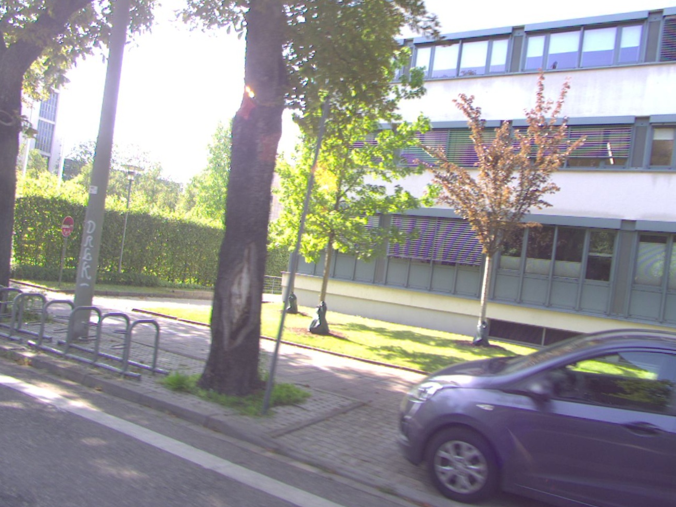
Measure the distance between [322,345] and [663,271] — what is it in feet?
33.9

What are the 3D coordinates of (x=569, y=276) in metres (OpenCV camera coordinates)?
(7.24, 0.68, 15.55)

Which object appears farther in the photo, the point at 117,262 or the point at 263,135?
the point at 117,262

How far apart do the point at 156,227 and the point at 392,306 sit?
1038 cm

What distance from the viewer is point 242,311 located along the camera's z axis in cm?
604

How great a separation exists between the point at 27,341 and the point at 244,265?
13.9 ft

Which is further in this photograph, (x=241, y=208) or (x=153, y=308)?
(x=153, y=308)

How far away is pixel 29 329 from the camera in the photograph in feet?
29.5

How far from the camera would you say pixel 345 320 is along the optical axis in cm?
1721

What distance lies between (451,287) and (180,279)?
12439 mm

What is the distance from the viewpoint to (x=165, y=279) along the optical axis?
23.2 meters

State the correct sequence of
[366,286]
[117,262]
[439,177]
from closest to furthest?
[439,177] → [366,286] → [117,262]

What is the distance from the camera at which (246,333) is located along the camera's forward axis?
5.99m

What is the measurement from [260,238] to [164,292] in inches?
625

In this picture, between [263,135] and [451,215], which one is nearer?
[263,135]

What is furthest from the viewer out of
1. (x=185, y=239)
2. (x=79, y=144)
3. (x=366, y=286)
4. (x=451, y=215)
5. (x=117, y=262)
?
(x=79, y=144)

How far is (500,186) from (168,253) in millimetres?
14923

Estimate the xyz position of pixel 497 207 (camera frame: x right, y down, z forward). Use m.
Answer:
(4.29, -1.17, 13.57)

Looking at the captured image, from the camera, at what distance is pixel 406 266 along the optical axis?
1851 centimetres

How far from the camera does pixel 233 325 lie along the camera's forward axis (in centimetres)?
603

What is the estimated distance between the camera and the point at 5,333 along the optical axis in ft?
27.4

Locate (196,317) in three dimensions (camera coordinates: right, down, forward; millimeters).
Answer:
(-3565, 1568, 13236)

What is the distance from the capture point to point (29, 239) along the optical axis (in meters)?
18.6
